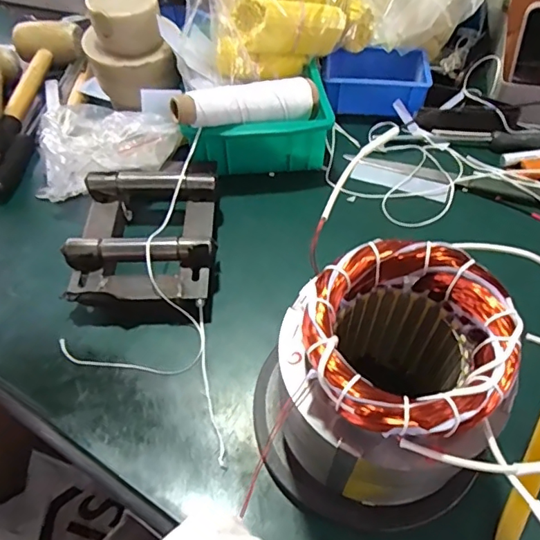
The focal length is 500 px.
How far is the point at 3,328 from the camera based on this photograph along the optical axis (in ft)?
1.635

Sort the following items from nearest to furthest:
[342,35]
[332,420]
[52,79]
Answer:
[332,420] < [342,35] < [52,79]

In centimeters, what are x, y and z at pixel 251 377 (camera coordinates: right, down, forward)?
(-1.7, 10.2, 46.9)

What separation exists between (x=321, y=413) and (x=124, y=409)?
21.2 cm

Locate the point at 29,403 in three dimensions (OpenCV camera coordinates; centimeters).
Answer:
(-21.6, 12.0, 45.7)

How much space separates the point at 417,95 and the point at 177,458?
0.546 meters

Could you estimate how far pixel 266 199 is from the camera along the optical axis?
61.4 centimetres

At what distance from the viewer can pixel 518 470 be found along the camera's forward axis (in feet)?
0.809

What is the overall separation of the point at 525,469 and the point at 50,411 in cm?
38.3

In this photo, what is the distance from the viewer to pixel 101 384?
1.505 ft

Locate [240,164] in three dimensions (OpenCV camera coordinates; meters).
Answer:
(-0.035, -0.129, 0.621)

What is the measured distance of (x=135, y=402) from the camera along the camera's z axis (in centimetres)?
44.5

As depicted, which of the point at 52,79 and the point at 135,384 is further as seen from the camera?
the point at 52,79

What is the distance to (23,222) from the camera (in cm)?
58.8

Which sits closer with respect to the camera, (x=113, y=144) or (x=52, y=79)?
(x=113, y=144)

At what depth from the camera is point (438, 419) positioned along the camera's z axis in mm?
255

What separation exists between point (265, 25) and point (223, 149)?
15.0 cm

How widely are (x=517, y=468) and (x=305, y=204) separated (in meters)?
0.413

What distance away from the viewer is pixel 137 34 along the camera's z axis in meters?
0.599

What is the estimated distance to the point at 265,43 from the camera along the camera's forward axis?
1.989 ft

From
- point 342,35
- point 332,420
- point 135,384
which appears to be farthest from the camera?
point 342,35

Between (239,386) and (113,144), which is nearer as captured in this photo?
(239,386)

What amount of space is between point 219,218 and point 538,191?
1.266ft
